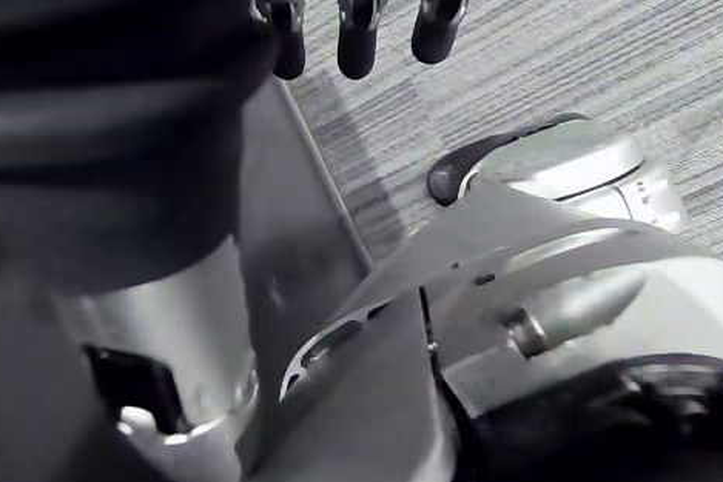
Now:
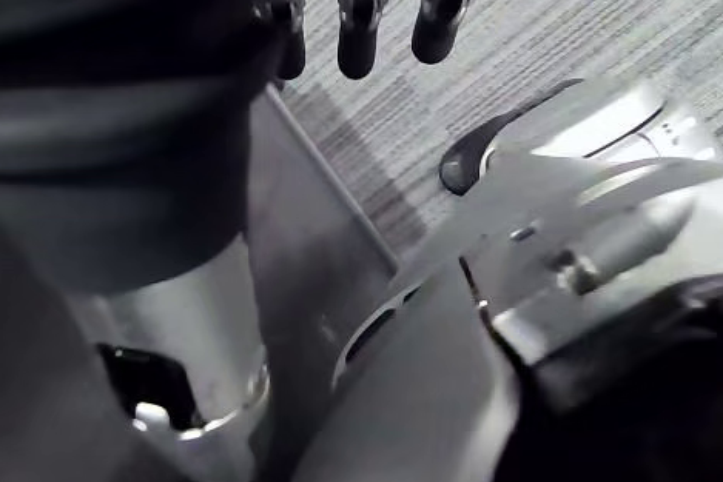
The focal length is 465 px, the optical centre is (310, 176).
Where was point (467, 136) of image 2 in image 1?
[462, 149]
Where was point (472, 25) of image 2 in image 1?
[486, 41]
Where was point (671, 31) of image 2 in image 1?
[676, 84]
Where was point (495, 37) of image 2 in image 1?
[506, 58]
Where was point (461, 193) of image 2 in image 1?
[444, 204]
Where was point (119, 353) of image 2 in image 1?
on the gripper
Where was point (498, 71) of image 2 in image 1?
[503, 92]
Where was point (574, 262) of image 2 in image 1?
moved
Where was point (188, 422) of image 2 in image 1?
on the gripper
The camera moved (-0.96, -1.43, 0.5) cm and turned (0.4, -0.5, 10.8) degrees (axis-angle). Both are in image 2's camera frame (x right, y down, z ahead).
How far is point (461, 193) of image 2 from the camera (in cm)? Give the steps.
Same point in image 1: (444, 204)
Lens distortion: small
With the camera's turn undone = (444, 204) rotated by (-0.4, 0.5, -10.8) degrees = (452, 181)
Parallax in y = 181 - 193 = -12 px
Pixels from centre = 181 - 176 = 5 px
Depth = (focal length * move down - pixels from centre * move ahead) / parallax = (465 * (-1.43) - 5 * 0.5) / (-12) = (-664.95 - 2.5) / (-12) = -667.45 / (-12) = 55.6 cm
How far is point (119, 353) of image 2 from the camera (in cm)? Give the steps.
Same point in image 1: it moves with the camera, so can't triangulate
Depth ≈ 6.7 cm
